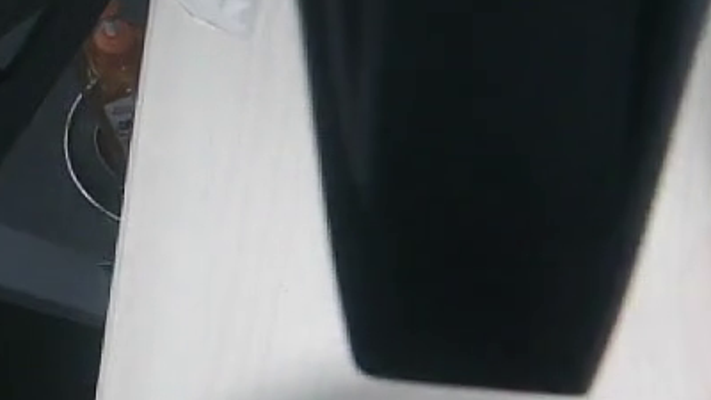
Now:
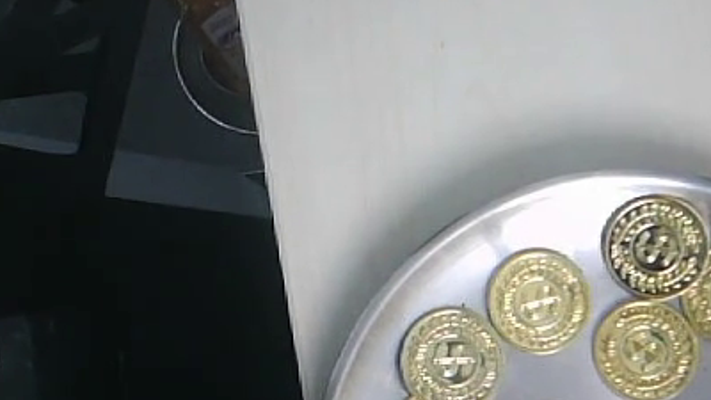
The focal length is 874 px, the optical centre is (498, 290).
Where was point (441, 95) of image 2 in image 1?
[324, 306]
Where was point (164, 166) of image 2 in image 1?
[15, 240]
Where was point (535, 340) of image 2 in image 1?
out of view
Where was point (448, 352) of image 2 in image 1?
out of view
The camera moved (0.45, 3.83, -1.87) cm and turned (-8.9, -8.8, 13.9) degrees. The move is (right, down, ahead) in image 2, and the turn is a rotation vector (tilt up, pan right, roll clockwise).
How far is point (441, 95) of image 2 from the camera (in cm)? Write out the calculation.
In image 1: (324, 306)
Lens distortion: small
Corrected for the turn = (324, 306) rotated by (8.9, 8.8, -13.9) degrees = (451, 196)
Disparity in y = 196 - 95 = 101 px
Pixels from centre = 196 - 290 = -94 px
Depth = (focal length * move down - pixels from centre * move ahead) / disparity = (874 * 3.83 - (-94) * (-1.87)) / 101 = (3347.42 - 175.78) / 101 = 3171.64 / 101 = 31.4 cm
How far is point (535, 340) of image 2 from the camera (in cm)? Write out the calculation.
In image 1: out of view, so can't triangulate
Depth by eye ~ 29.3 cm
